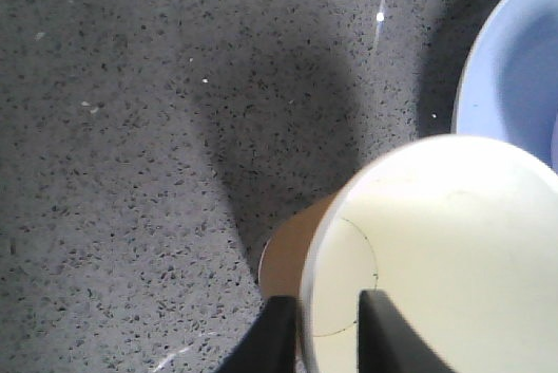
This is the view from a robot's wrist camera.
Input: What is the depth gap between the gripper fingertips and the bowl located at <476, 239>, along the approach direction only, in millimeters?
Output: approximately 58 mm
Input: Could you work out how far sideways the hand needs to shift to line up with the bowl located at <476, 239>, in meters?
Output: right by 0.05 m
